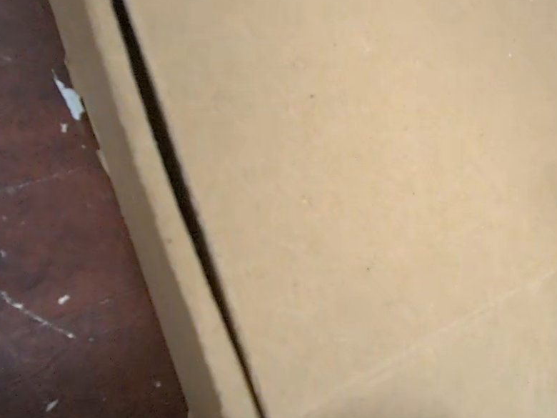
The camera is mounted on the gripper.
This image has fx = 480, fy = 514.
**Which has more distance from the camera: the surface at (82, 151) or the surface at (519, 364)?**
surface at (82, 151)

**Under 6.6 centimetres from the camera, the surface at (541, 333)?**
No.

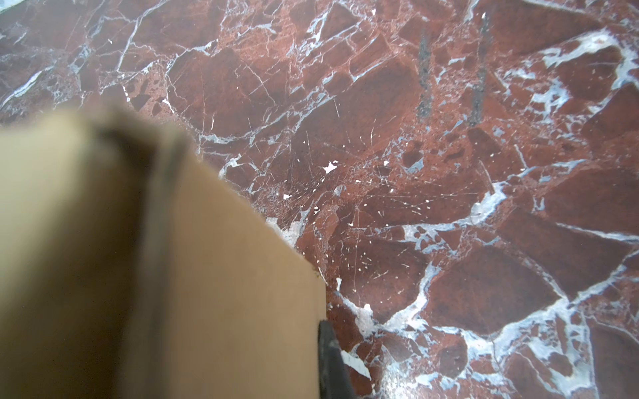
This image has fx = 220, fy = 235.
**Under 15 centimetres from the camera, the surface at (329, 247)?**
No.

